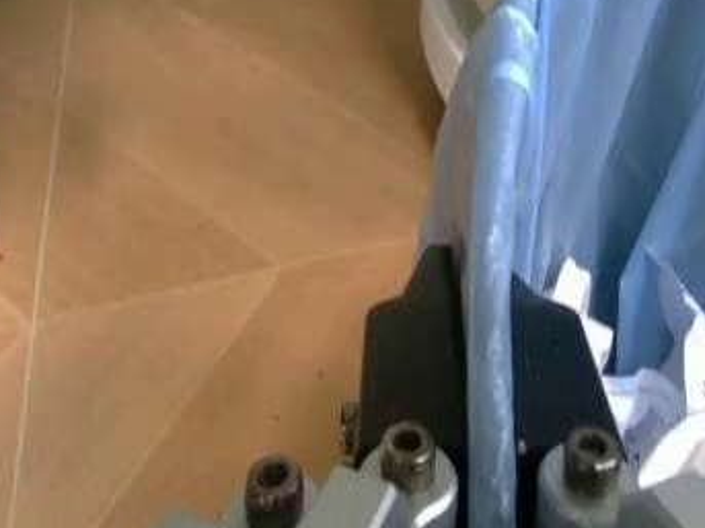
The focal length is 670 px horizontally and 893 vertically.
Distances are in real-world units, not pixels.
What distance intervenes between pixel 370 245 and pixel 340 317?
5.9 centimetres

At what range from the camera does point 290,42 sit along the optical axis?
2.252 ft

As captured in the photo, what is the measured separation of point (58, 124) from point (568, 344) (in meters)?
0.637

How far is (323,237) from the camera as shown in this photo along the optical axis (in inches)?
22.48

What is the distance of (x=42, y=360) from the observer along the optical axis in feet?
1.737

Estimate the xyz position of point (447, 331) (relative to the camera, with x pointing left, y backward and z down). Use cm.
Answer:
(-1.6, -11.0, 0.8)

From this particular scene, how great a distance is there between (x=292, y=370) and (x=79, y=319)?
177 millimetres

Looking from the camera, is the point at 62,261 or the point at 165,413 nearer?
the point at 165,413

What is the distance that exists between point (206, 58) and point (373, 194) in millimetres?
218

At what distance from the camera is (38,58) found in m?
0.700

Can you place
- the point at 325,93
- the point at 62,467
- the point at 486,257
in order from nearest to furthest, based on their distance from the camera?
1. the point at 486,257
2. the point at 62,467
3. the point at 325,93

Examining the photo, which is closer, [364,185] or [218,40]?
[364,185]

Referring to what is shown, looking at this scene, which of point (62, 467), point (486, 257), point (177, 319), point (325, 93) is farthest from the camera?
point (325, 93)

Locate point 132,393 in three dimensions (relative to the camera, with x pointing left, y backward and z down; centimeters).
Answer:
(16.4, -51.1, 7.3)

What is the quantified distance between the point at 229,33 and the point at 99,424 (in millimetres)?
336

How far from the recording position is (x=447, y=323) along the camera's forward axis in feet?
0.367

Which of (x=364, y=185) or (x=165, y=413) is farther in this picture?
(x=364, y=185)

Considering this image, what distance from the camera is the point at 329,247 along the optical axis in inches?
22.28

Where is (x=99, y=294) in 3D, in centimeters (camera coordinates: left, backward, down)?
(20.4, -55.6, 1.9)

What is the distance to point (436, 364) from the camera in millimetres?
106

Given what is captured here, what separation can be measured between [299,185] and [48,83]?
0.277 m

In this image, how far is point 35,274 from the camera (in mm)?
569

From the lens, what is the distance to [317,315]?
53.4cm
